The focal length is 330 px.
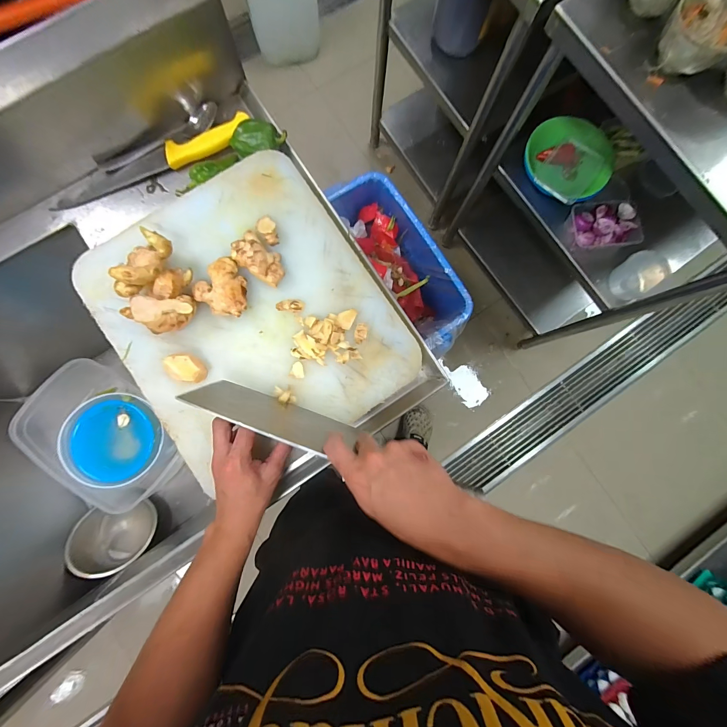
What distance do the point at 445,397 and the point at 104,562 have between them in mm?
1196

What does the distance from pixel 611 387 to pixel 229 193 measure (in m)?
1.564

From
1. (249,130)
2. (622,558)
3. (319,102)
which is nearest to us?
(622,558)

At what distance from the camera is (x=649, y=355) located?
4.560 ft

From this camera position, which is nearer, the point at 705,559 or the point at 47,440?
the point at 47,440

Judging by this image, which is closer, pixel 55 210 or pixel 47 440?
pixel 55 210

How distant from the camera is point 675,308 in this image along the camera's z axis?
1.291 meters

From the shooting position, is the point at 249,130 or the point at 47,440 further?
the point at 47,440

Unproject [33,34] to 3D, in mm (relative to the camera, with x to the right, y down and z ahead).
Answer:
(-380, -379, 385)

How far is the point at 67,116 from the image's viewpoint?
448 millimetres

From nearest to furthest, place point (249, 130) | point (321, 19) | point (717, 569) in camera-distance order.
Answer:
point (249, 130), point (717, 569), point (321, 19)

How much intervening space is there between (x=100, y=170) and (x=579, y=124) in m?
1.031

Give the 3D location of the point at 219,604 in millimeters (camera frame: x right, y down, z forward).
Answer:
(-149, 251, 348)

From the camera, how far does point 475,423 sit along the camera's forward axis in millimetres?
1396

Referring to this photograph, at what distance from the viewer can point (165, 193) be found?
527 mm

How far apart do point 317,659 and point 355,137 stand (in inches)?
75.54

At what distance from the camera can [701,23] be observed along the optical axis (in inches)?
19.78

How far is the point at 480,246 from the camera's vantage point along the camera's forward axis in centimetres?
137.0

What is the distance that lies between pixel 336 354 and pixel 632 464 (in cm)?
167.2

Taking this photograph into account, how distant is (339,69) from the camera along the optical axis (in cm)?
148.9

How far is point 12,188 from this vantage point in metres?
0.483

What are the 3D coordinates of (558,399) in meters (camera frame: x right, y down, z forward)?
(0.805, 0.151, 1.384)

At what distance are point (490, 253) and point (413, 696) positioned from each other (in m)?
1.421
